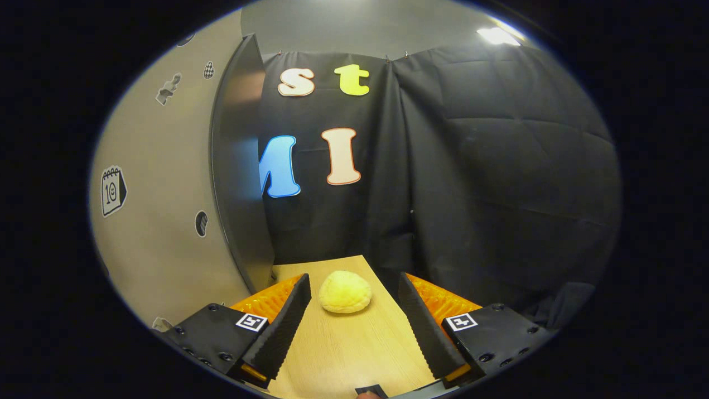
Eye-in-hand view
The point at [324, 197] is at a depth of 29.9 in.
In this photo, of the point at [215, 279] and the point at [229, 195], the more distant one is the point at [229, 195].
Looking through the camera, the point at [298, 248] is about 29.2 in away.
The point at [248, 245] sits 14.6 in from the camera.
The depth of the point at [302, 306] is 4.3 in.
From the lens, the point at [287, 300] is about 3.5 in away.
